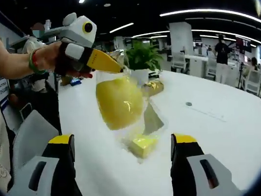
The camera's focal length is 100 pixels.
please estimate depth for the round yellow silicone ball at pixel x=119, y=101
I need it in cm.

Around 13.3 centimetres.

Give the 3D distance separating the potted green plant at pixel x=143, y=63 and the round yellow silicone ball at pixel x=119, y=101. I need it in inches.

That's roughly 25.9 inches.

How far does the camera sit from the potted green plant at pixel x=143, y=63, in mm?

Approximately 726 millimetres.

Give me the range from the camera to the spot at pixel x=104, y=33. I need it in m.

The camera is 4.745 metres from the spot at pixel x=104, y=33.

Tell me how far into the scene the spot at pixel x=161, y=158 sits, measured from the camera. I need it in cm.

Somewhere near 26.3 centimetres.

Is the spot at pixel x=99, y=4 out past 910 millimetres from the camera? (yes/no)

Yes

